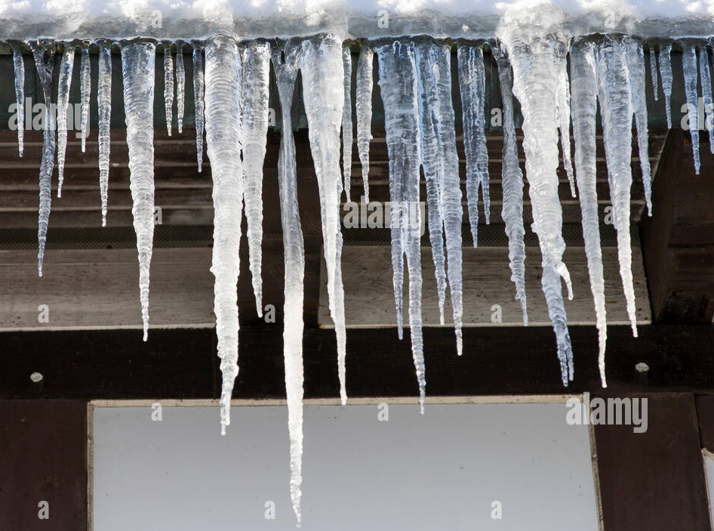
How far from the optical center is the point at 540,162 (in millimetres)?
2502

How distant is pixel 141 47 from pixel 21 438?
178 cm

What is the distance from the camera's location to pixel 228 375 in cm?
261

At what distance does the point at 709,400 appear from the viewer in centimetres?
353

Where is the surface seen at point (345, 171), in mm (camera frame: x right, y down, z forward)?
(-31, -248, 2614)

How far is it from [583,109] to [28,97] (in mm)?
1381

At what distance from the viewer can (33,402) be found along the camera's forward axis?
3.58 metres

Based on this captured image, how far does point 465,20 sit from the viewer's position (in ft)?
7.63

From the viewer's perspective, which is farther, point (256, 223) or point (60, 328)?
point (60, 328)

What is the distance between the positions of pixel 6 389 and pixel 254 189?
1.55 m

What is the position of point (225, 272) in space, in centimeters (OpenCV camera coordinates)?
(-34, 2, 259)

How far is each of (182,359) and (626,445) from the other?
1.63 meters

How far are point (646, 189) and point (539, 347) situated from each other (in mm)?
1116

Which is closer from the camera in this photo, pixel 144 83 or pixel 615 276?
pixel 144 83

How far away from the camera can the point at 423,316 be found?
374 centimetres

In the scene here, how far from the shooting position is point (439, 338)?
3628 millimetres

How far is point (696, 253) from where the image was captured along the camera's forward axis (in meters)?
3.24

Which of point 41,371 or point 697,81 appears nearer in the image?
point 697,81

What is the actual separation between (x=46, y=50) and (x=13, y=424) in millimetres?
1685

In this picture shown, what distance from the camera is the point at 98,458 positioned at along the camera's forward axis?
3.64 metres

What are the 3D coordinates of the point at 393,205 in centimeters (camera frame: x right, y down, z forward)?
(10, -16, 260)
